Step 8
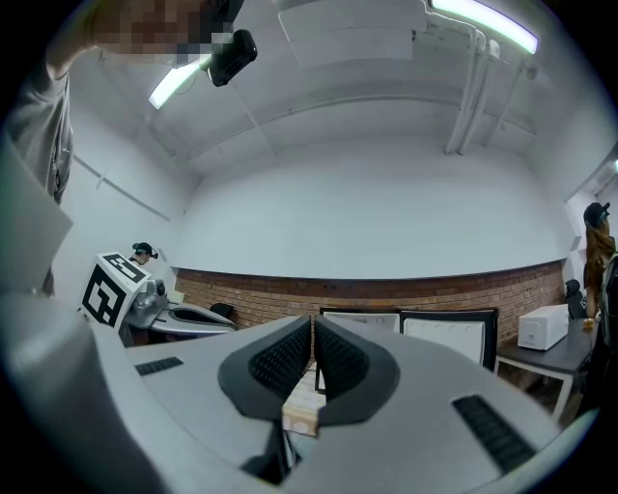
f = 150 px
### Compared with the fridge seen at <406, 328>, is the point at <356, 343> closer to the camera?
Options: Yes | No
Yes

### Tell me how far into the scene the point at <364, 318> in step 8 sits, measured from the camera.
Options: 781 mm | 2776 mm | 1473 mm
781 mm

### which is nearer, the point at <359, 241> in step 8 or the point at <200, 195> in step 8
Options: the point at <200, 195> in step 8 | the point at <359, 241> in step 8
the point at <359, 241> in step 8

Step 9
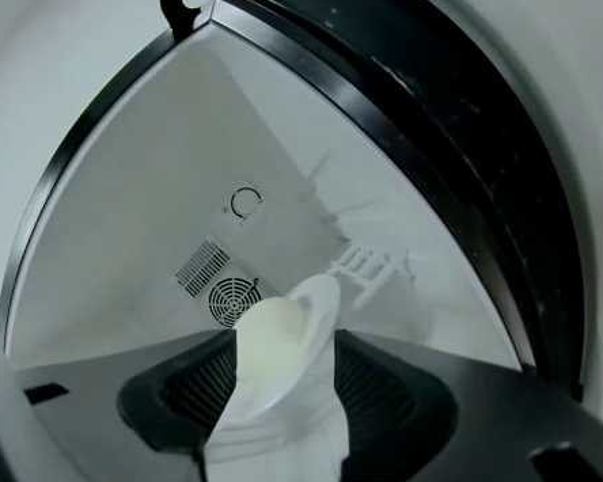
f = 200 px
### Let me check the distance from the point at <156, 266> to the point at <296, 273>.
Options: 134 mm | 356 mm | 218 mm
218 mm

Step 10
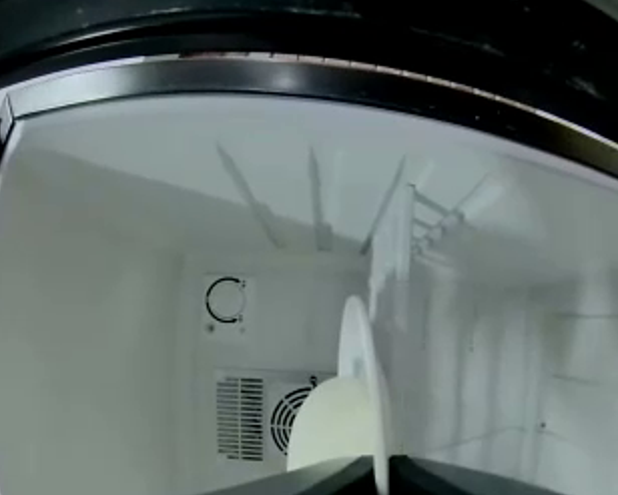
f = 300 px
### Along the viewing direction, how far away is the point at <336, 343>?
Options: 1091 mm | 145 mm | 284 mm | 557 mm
284 mm

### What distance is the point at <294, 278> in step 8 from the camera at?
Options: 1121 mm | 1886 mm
1121 mm

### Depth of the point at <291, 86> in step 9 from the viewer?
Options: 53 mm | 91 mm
91 mm

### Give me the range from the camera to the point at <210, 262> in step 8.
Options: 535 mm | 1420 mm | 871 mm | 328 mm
1420 mm

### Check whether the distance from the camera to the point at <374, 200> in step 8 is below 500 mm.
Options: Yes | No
No

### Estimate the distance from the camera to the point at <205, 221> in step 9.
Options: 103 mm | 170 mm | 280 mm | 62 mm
280 mm

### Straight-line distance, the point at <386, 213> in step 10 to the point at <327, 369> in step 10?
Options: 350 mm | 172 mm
172 mm

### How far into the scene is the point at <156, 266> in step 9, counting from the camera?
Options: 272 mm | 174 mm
272 mm

